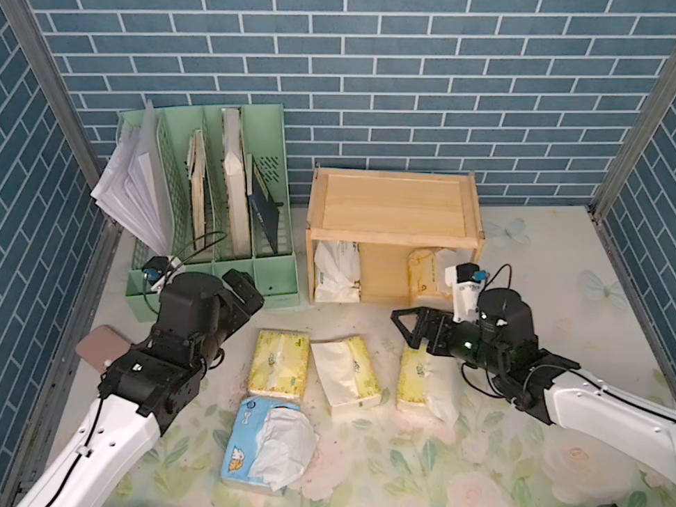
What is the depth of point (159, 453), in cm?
87.0
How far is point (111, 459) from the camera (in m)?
0.47
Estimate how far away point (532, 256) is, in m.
1.18
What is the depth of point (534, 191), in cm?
124.3
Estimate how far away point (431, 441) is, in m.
0.88
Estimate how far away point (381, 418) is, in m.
0.91
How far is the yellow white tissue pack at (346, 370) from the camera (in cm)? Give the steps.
True size ≈ 9.7 cm
Endpoints: (320, 377), (371, 362)
Size in the image = √((371 - 320)² + (377 - 362)²) = 53 px
Focal length ≈ 510 px
Distance = focal length × true size / size in the image = 510 × 9.7 / 53 = 93.3 cm
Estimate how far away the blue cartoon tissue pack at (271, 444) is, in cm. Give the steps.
True size ≈ 13.5 cm
Endpoints: (263, 487), (279, 401)
Size in the image = √((279 - 263)² + (487 - 401)²) = 87 px
Distance = focal length × true size / size in the image = 510 × 13.5 / 87 = 79.1 cm
